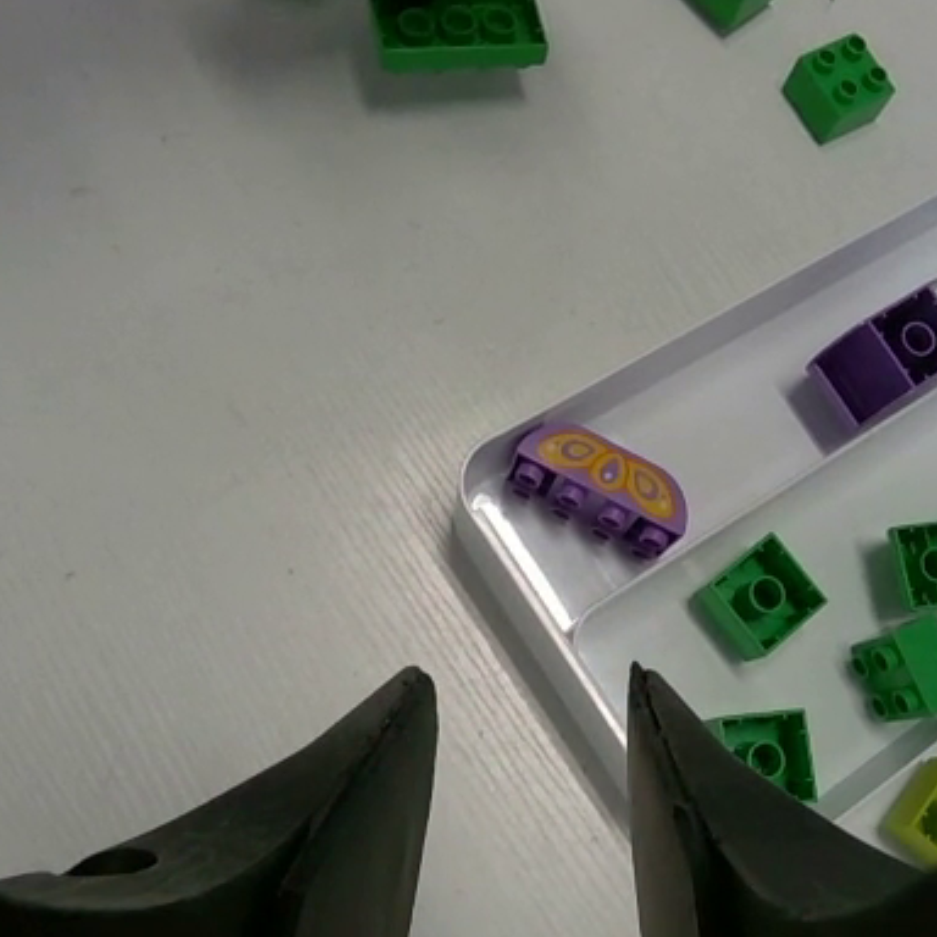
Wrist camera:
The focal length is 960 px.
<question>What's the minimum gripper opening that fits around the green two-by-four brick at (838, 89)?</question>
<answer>about 3.8 cm</answer>
